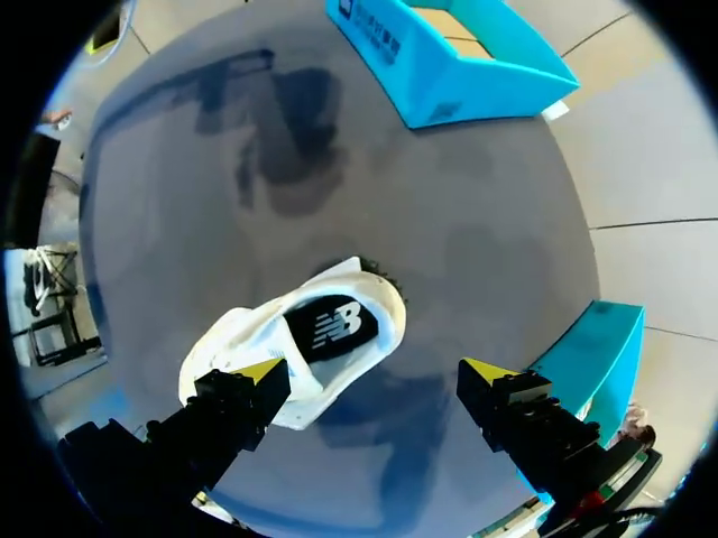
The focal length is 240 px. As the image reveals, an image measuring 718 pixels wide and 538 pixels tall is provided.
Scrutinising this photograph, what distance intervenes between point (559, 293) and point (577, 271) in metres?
0.076

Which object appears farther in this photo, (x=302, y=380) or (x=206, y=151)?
(x=206, y=151)

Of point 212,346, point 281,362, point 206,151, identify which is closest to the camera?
point 281,362

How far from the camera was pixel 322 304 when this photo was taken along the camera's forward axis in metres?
0.221

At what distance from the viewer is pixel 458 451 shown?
302mm

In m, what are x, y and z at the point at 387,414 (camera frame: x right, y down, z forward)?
(0.017, 0.185, 0.277)

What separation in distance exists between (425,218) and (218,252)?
0.253m

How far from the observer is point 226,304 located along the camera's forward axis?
238mm

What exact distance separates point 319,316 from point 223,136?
0.269 m

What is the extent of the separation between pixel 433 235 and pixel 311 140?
0.191m

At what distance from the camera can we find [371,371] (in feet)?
0.889

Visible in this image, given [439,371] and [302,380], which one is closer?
[302,380]

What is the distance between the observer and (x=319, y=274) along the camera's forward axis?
0.839ft

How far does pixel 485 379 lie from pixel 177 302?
33.1 centimetres

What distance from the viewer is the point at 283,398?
90 mm

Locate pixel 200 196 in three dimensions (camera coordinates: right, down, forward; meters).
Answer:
(-0.220, -0.100, 0.226)

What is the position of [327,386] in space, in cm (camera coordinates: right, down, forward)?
(-3.9, 9.0, 17.6)

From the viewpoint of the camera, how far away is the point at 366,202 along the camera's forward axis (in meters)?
0.262

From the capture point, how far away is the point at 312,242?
25.3 centimetres

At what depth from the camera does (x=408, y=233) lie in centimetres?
27.1

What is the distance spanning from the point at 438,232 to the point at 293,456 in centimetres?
37.5

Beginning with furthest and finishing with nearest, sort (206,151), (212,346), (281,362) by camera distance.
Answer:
(206,151), (212,346), (281,362)

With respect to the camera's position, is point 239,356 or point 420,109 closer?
point 239,356
